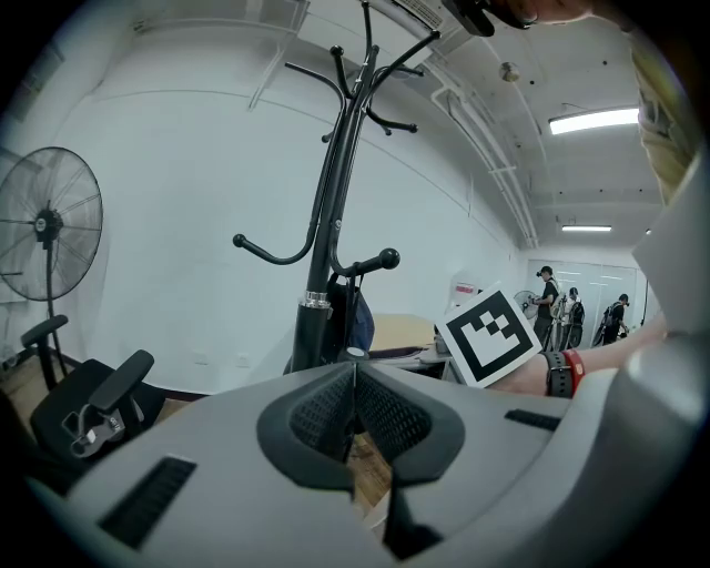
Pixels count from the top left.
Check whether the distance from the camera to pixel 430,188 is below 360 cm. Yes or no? yes
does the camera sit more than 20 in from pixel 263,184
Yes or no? yes
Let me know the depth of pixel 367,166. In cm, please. 121.9 cm
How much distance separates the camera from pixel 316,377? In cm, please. 8.5 cm
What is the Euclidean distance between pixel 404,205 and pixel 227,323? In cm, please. 168.1 cm
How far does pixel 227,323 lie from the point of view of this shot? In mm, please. 898 mm
